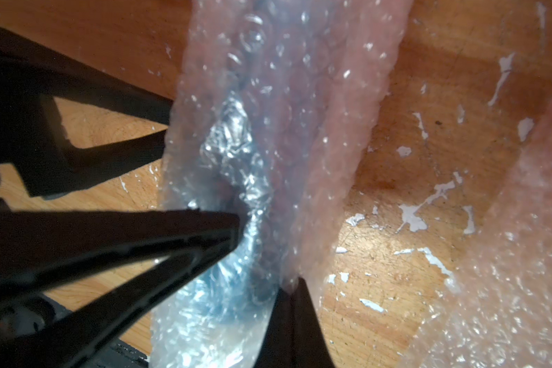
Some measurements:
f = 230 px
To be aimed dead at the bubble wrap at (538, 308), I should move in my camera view down.
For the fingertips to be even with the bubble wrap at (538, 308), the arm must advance 1.3 centimeters.
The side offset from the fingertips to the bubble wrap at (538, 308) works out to 12.3 centimeters right.
